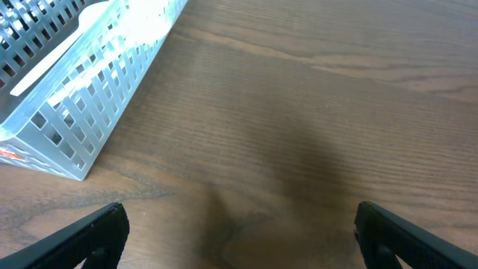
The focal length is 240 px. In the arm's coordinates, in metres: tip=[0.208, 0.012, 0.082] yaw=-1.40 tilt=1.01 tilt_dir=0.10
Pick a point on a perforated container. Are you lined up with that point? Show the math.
Perforated container: pixel (58, 120)
Going straight down, the gripper lands at: (223, 254)
Error right in the picture ~ -0.106 m
Error up in the picture ~ 0.063 m
Picture right, in the arm's axes = (cos(yaw), sin(yaw)) = (cos(-1.40), sin(-1.40)) = (0.170, -0.985)
Picture up, in the arm's axes = (-sin(yaw), cos(yaw)) = (0.985, 0.170)
Move = error right * picture right + error up * picture up = -0.106 * (0.170, -0.985) + 0.063 * (0.985, 0.170) = (0.044, 0.115) m
Target = tip + move = (0.208, 0.012) + (0.044, 0.115) = (0.252, 0.127) m
Distance to move = sqrt(0.044**2 + 0.115**2) = 0.123 m
Lined up (within 0.02 m)? 0.123 >= 0.02, so no
